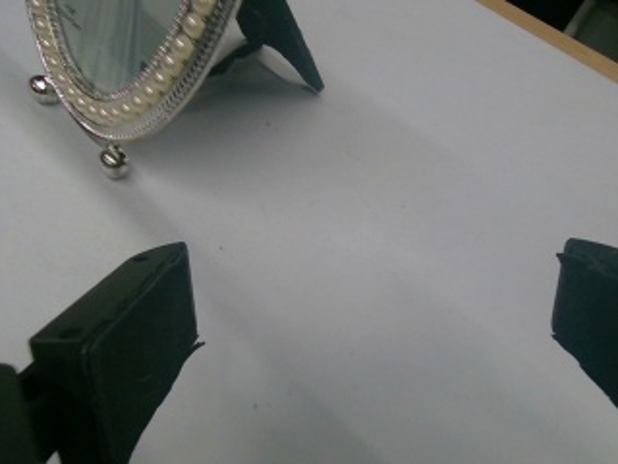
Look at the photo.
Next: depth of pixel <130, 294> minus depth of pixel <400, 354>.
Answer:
around -81 mm
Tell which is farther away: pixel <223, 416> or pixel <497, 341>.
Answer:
pixel <497, 341>
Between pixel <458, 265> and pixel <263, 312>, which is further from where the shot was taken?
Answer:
pixel <458, 265>
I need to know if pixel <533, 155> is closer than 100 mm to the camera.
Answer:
nope
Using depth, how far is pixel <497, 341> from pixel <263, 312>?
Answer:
around 94 mm
